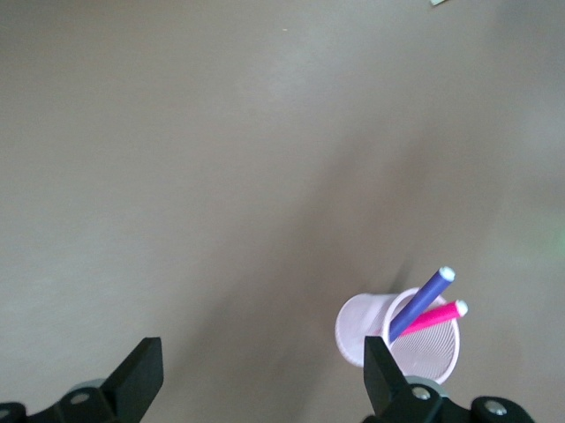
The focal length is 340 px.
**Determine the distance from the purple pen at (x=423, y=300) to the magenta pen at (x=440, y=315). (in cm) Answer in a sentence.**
The actual distance between the purple pen at (x=423, y=300) and the magenta pen at (x=440, y=315) is close to 3.0 cm.

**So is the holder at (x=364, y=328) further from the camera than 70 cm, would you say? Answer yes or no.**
no

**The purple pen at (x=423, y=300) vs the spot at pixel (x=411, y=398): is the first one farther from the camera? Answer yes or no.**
yes

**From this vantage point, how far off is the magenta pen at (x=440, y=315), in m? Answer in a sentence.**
From the lens, the magenta pen at (x=440, y=315) is about 0.333 m away.

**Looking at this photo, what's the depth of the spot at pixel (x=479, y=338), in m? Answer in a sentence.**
Along the camera's viewing axis, the spot at pixel (x=479, y=338) is 0.468 m out.

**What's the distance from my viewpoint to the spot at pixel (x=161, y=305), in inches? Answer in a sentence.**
Looking through the camera, the spot at pixel (x=161, y=305) is about 13.3 in away.

